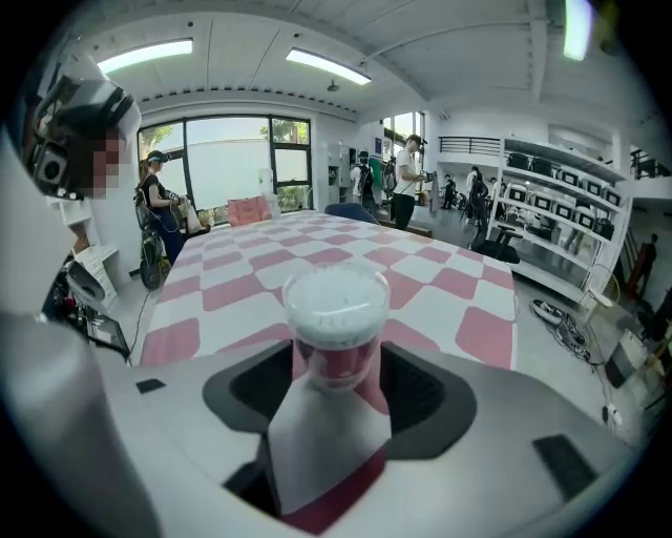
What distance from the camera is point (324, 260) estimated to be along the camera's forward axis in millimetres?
293

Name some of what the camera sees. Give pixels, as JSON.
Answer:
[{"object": "container", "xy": [336, 315]}]

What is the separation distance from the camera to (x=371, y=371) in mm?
109

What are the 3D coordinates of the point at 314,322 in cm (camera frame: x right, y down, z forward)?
(-1.0, 2.6, 7.0)

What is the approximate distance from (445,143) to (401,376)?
357.86 inches

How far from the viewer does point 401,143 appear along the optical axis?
173.85 inches

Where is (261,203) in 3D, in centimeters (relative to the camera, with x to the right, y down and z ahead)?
(-126.9, -106.4, 245.9)

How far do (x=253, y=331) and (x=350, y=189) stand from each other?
4119mm

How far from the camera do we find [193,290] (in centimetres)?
20.1

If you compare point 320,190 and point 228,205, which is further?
point 320,190

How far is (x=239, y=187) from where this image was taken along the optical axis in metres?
2.86

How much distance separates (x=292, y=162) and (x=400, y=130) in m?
3.97

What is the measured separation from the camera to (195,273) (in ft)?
0.81

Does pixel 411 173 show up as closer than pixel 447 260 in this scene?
No

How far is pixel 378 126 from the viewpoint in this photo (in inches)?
147.80

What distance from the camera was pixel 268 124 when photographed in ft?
8.39

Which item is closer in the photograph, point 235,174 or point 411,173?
point 411,173

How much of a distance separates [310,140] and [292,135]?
1.503 feet
